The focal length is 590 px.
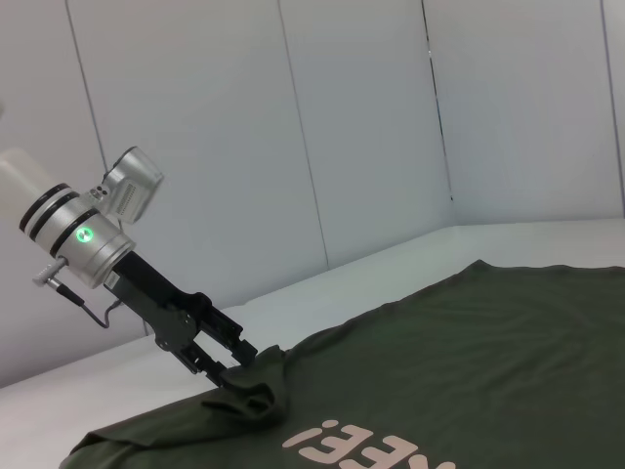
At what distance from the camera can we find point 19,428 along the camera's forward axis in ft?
2.084

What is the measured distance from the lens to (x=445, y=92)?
1371 millimetres

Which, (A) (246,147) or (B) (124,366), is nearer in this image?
(B) (124,366)

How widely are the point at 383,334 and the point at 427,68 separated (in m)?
0.871

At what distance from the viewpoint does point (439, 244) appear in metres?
1.211

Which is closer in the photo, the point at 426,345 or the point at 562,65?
the point at 426,345

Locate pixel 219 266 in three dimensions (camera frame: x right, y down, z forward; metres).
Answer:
(-0.175, 0.052, 1.050)

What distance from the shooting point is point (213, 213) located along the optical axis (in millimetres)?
1048

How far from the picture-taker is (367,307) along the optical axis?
0.836 meters

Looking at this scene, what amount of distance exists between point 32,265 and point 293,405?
52.3 cm

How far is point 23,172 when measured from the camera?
21.51 inches

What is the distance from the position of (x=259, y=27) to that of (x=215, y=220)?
37.6 cm

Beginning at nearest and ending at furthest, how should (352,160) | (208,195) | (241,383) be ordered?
(241,383)
(208,195)
(352,160)

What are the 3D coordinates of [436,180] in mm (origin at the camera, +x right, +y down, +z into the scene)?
(279, -134, 1400)

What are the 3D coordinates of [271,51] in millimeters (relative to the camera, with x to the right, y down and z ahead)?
(-88, -354, 1132)

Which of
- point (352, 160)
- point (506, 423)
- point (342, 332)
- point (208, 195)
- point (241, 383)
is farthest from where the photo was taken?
point (352, 160)

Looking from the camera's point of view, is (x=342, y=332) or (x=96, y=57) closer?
(x=342, y=332)

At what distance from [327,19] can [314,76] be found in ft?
0.413

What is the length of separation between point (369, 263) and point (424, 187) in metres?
0.310

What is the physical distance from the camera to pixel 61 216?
1.787 feet

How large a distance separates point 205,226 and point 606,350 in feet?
2.270

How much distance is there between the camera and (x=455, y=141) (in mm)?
1380

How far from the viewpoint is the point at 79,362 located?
862 millimetres
